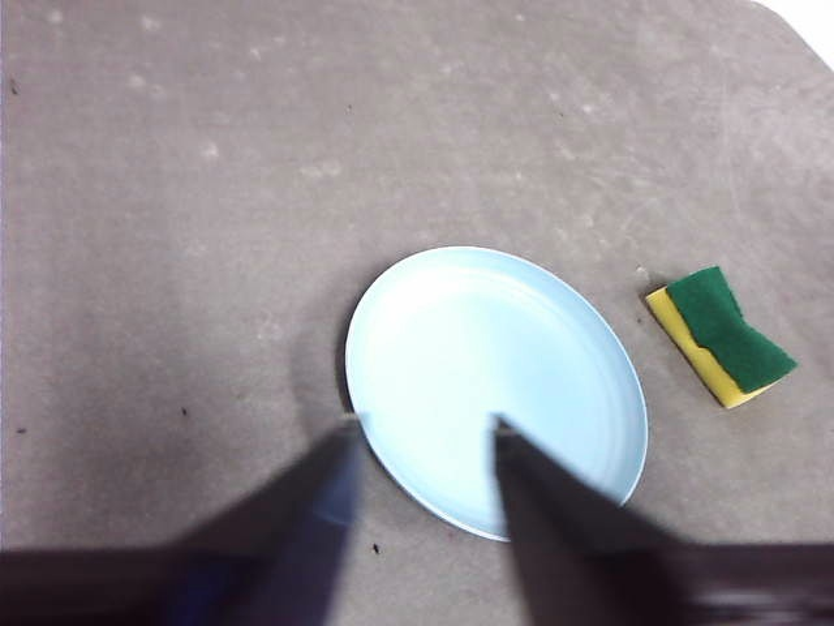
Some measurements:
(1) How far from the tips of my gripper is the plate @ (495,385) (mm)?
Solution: approx. 257 mm
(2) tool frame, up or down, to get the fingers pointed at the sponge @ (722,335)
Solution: down
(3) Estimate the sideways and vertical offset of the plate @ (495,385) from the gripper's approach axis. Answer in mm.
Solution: 45 mm to the right, then 107 mm down
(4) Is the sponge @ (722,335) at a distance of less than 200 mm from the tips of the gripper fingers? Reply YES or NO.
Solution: NO
